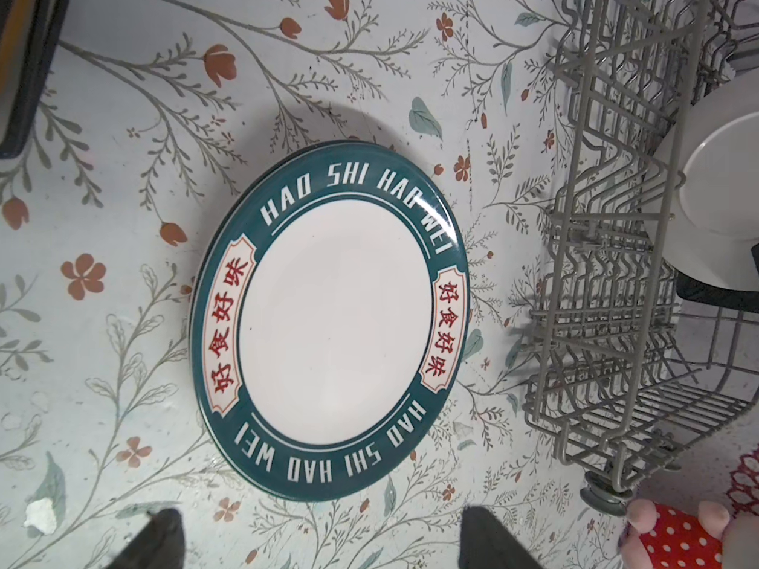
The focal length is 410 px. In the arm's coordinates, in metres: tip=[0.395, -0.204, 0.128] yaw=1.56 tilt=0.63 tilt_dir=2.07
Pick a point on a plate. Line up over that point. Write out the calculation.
Plate: at (331, 303)
Going straight down, the gripper lands at: (213, 389)
Gap right in the image ≈ 0.069 m
Gap up in the image ≈ 0.026 m
Image right, in the arm's axes = (cos(yaw), sin(yaw)) = (cos(1.56), sin(1.56)) = (0.011, 1.000)
Image up, in the arm's axes = (-sin(yaw), cos(yaw)) = (-1.000, 0.011)
Move = gap right × image right + gap up × image up = 0.069 × (0.011, 1.000) + 0.026 × (-1.000, 0.011) = (-0.025, 0.069) m
Goal = tip + move = (0.395, -0.204) + (-0.025, 0.069) = (0.370, -0.135) m
Distance to move = √((-0.025)² + 0.069²) = 0.073 m
Lined up already (within 0.02 m)? 0.073 ≥ 0.02, so no
